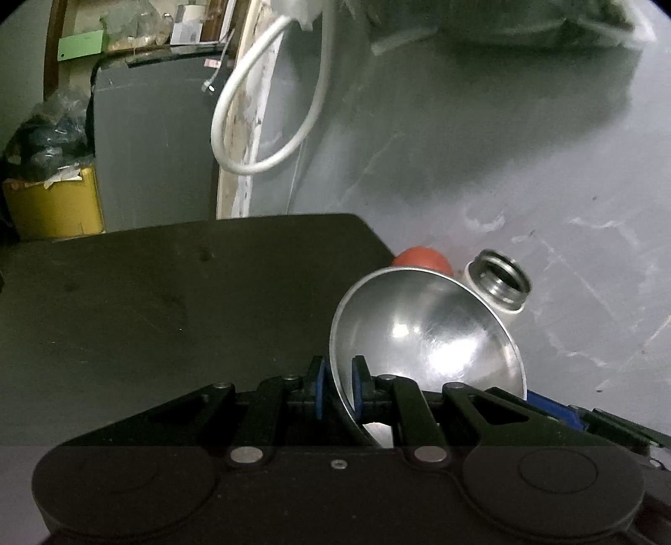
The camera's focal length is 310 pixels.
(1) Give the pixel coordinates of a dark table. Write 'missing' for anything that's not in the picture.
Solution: (167, 293)
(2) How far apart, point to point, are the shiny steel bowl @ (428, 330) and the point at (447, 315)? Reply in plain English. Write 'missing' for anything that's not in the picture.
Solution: Close to 1.7 centimeters.
